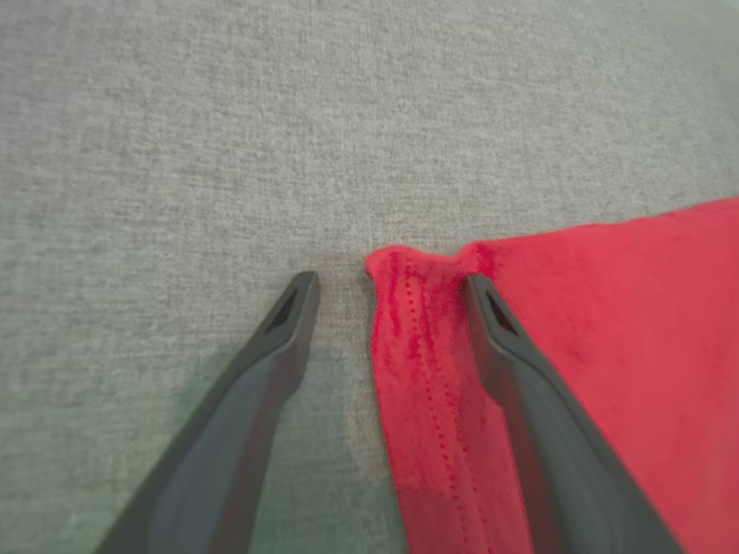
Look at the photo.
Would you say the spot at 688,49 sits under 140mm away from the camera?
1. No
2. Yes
1
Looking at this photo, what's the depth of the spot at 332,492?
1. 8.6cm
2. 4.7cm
1
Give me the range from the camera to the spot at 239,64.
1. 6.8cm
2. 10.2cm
2
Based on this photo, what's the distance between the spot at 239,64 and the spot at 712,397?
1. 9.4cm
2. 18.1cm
2
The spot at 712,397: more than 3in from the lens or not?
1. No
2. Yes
2
